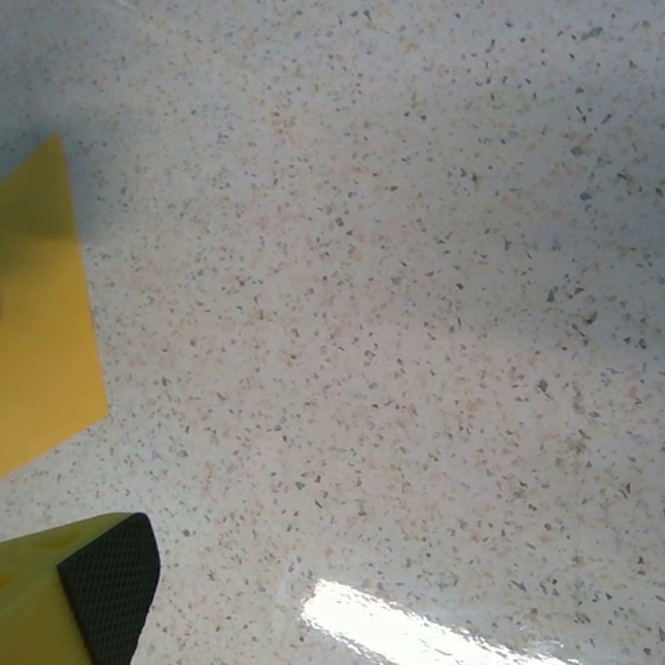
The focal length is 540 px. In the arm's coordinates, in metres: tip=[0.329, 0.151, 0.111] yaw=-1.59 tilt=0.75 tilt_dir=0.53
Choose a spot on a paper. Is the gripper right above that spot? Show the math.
Paper: pixel (32, 366)
Where the gripper would land: (547, 484)
Error right in the image ≈ -0.308 m
Error up in the image ≈ 0.057 m
Image right, in the arm's axes = (cos(yaw), sin(yaw)) = (cos(-1.59), sin(-1.59)) = (-0.019, -1.000)
Image up, in the arm's axes = (-sin(yaw), cos(yaw)) = (1.000, -0.019)
Move = error right × image right + error up × image up = -0.308 × (-0.019, -1.000) + 0.057 × (1.000, -0.019) = (0.063, 0.307) m
Target = tip + move = (0.329, 0.151) + (0.063, 0.307) = (0.392, 0.458) m
Distance to move = √(0.063² + 0.307²) = 0.313 m
Lined up (within 0.02 m)? 0.313 ≥ 0.02, so no
